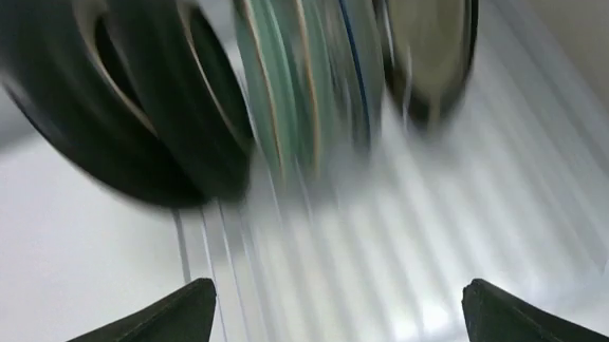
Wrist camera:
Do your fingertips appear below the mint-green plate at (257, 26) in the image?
Yes.
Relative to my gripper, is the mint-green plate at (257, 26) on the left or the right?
Left for the mint-green plate at (257, 26).
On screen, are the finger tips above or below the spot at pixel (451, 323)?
In the frame, the finger tips are above the spot at pixel (451, 323).
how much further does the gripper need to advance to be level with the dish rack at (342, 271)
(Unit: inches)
About 5.3 in, forward only.
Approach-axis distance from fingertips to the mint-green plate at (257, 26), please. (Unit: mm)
Around 186 mm to go.
